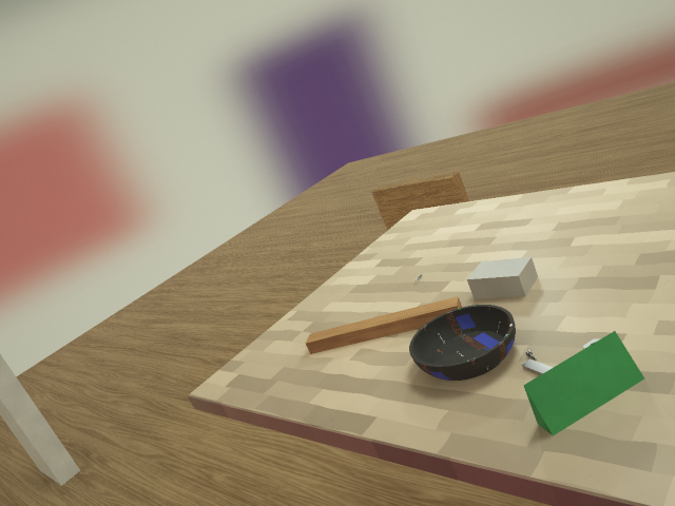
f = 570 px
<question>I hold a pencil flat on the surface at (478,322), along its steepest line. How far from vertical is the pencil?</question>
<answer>31 deg.</answer>
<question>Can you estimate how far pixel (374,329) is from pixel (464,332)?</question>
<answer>14.5cm.</answer>
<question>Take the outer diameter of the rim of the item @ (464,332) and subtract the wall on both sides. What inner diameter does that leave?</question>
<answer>12.6cm.</answer>
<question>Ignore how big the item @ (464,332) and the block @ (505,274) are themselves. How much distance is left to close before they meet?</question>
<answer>7.0cm.</answer>
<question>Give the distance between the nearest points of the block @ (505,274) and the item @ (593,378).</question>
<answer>22.3cm.</answer>
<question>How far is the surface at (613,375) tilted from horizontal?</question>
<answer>63 deg.</answer>
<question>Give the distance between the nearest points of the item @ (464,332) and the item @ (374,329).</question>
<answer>3.2cm.</answer>
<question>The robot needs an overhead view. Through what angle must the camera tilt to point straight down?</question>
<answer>73 deg.</answer>
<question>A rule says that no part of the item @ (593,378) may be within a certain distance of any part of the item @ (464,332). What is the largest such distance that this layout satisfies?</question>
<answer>9.8cm.</answer>
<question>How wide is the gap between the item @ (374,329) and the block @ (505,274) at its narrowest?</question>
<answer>2.7cm.</answer>
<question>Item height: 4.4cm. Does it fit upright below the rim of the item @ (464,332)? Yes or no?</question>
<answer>No.</answer>
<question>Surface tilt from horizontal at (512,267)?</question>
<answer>0 deg.</answer>
